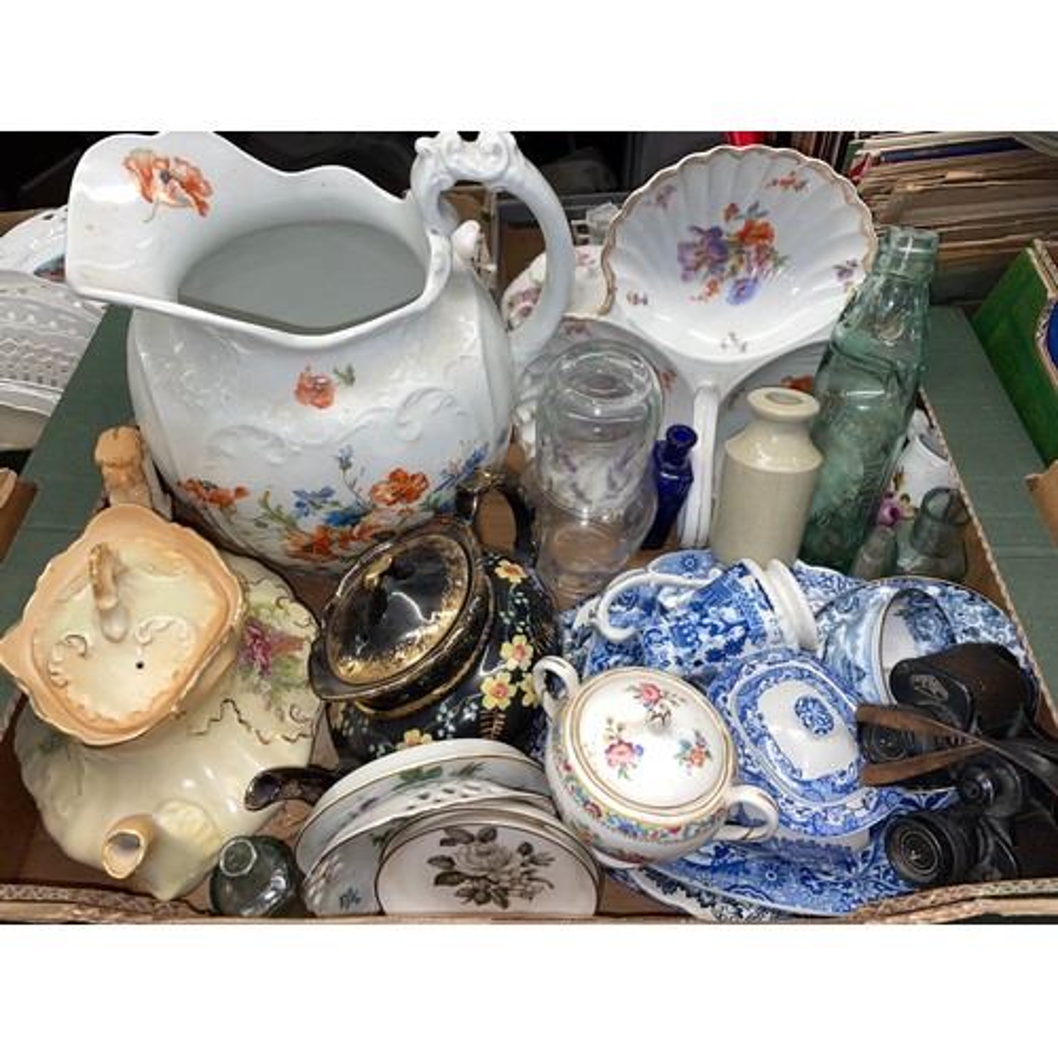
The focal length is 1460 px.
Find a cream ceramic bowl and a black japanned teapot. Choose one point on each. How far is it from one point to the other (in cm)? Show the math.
Cream ceramic bowl: pixel (644, 764), depth ≈ 72.2 cm
Black japanned teapot: pixel (430, 642), depth ≈ 74.1 cm
Difference in the image plane ≈ 12.2 cm
Depth difference = 74.1 - 72.2 = 1.9 cm
Distance = √(difference in the image plane² + depth difference²) = √(12.2² + 1.9²) = 12.3 cm
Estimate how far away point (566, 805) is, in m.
0.732
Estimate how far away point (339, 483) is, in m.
0.774
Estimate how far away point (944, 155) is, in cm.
95.7
